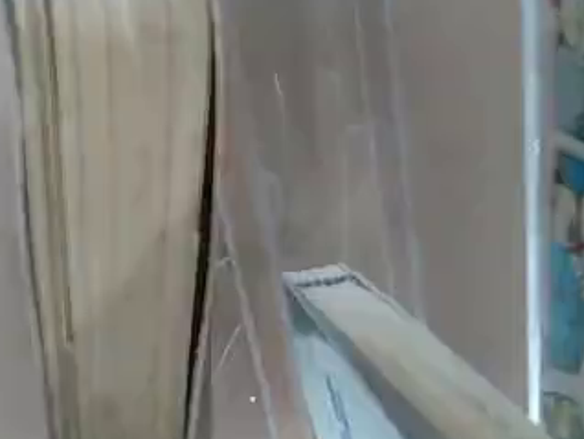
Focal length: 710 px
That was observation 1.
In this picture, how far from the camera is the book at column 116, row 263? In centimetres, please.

7.9cm

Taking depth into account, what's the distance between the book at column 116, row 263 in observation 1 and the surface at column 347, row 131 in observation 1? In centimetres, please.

23.6cm

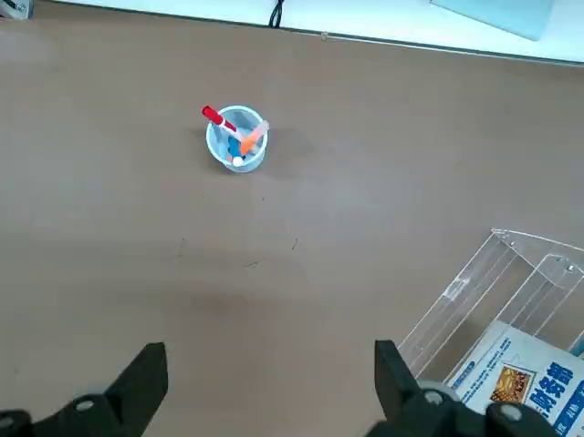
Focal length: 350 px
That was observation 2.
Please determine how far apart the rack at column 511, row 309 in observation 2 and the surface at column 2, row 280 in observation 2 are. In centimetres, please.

89.7cm

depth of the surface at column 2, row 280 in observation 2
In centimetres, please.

60.2cm

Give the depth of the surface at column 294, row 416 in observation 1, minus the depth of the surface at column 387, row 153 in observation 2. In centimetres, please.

-26.7cm

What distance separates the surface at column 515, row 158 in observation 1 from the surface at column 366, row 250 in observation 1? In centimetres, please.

7.5cm

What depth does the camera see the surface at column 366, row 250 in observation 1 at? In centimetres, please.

33.1cm

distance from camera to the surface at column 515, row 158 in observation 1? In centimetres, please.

32.4cm

